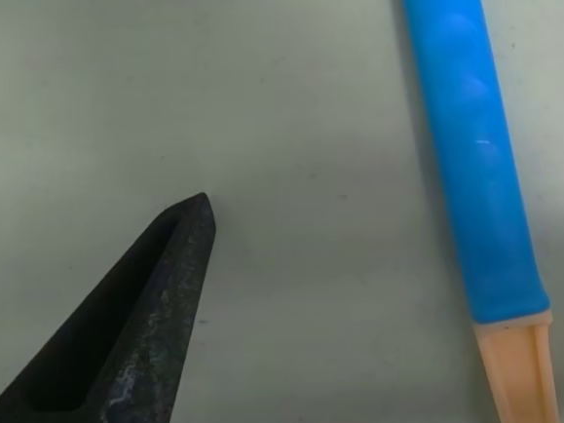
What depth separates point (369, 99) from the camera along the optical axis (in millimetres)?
119

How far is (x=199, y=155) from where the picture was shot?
0.127 metres

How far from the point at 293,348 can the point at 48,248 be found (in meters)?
0.053

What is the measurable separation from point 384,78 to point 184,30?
0.128 ft

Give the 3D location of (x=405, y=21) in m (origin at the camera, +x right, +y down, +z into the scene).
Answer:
(0.023, -0.035, 0.116)

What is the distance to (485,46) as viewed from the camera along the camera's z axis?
0.109 meters

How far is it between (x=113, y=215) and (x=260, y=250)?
0.030m

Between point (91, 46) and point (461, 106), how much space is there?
0.234 ft

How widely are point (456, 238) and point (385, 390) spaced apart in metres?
0.035

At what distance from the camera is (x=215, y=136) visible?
12.6 centimetres

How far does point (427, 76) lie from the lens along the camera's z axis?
4.42 inches

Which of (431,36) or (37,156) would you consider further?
(37,156)

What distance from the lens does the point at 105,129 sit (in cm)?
13.0

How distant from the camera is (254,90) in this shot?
12.3 cm

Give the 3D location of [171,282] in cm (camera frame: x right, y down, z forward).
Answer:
(-1.6, 1.1, 9.9)

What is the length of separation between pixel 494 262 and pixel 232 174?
0.174 ft

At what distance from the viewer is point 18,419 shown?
0.247 feet

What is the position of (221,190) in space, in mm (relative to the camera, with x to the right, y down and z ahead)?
(-11, -4, 127)

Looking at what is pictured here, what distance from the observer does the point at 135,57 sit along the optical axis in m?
0.127
